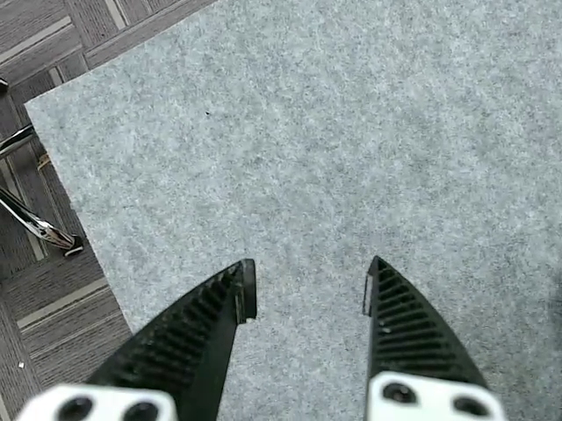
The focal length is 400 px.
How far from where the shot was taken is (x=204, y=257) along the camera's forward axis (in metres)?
0.276

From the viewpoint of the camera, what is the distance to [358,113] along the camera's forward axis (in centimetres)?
26.4

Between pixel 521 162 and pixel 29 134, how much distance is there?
1.164m

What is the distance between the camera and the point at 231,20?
0.918ft

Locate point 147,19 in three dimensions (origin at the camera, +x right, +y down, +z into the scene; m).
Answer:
(-0.330, -0.502, 1.078)

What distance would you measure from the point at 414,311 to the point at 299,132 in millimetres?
187

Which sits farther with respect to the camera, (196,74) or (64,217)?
(64,217)

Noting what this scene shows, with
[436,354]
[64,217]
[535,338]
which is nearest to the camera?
[436,354]

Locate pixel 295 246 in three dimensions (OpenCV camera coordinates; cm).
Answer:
(1.7, 2.6, 26.7)

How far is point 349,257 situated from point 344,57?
133 mm

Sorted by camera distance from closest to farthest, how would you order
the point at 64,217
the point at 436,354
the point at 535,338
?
the point at 436,354 < the point at 535,338 < the point at 64,217

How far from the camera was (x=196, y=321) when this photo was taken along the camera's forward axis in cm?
10.4

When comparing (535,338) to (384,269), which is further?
(535,338)

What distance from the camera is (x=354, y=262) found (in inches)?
10.28

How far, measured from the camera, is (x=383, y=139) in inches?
10.28

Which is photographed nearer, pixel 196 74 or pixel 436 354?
pixel 436 354

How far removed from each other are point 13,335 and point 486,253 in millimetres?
1212

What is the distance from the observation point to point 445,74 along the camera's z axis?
0.257 metres

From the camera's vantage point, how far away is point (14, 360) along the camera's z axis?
106.8cm

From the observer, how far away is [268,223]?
10.65 inches

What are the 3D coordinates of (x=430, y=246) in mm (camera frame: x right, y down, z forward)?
(101, 25, 254)

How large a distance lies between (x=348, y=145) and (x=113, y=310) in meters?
0.937

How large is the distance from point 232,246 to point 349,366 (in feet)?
0.359
